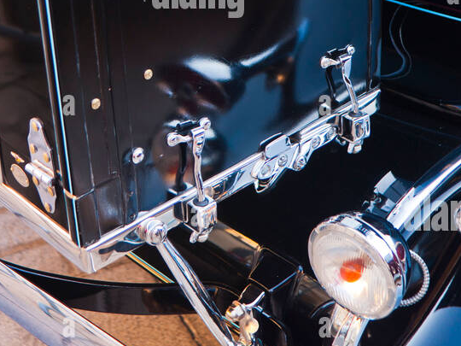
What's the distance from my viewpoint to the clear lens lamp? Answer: 43 inches
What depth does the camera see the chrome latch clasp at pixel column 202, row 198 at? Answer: 46 inches
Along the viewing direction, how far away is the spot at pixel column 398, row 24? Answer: 57 inches
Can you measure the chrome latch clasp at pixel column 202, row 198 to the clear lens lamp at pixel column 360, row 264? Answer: 7 inches
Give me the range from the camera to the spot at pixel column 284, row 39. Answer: 48 inches
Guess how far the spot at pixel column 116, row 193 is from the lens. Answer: 44 inches
